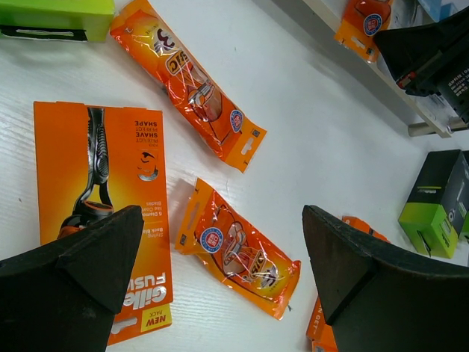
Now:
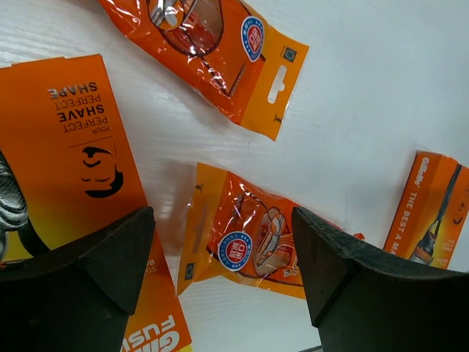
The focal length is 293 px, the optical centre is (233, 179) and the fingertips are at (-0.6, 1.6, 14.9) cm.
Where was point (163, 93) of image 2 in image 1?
[183, 141]
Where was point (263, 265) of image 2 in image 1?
[227, 267]
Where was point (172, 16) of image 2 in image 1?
[198, 101]
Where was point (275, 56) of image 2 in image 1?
[248, 132]
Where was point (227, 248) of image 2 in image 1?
[207, 237]
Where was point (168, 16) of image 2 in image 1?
[196, 101]
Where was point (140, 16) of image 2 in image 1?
[184, 98]
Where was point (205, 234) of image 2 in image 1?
[195, 222]
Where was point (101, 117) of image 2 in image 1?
[155, 139]
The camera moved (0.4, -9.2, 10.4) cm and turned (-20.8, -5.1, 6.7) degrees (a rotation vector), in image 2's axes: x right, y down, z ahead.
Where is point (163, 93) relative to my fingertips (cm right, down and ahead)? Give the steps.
Match in image 1: (183, 141)
Lens distortion: small
Corrected for the turn = (183, 141) rotated by (20.8, 5.1, -6.7) degrees = (194, 29)
Disparity in y = 29 - 93 = -64 px
Pixels from centre = 29 - 179 = -150 px
Depth = (focal length * move down - pixels from centre * move ahead) / disparity = (293 * (-9.2) - (-150) * 10.4) / (-64) = (-2695.6 - (-1560)) / (-64) = -1135.6 / (-64) = 17.7 cm
Right of the camera = (x - centre x) * depth / focal length = (163 - 233) * 17.7 / 293 = -4.2 cm
Down from the camera = (y - centre y) * depth / focal length = (93 - 179) * 17.7 / 293 = -5.2 cm
From the fingertips = (right, down, depth) - fingertips = (-4.2, -5.2, 17.7) - (-0.6, 1.6, 14.9) = (-3.6, -6.8, 2.8) cm
Between the fingers? no
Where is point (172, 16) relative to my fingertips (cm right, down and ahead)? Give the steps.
Match in image 1: (198, 101)
Lens distortion: small
Corrected for the turn = (198, 101) rotated by (20.8, 5.1, -6.7) degrees = (203, -26)
Disparity in y = -26 - 16 = -42 px
Pixels from centre = -26 - 179 = -205 px
Depth = (focal length * move down - pixels from centre * move ahead) / disparity = (293 * (-9.2) - (-205) * 10.4) / (-42) = (-2695.6 - (-2132)) / (-42) = -563.6 / (-42) = 13.4 cm
Right of the camera = (x - centre x) * depth / focal length = (172 - 233) * 13.4 / 293 = -2.8 cm
Down from the camera = (y - centre y) * depth / focal length = (16 - 179) * 13.4 / 293 = -7.5 cm
From the fingertips = (right, down, depth) - fingertips = (-2.8, -7.5, 13.4) - (-0.6, 1.6, 14.9) = (-2.2, -9.1, -1.5) cm
Between the fingers? no
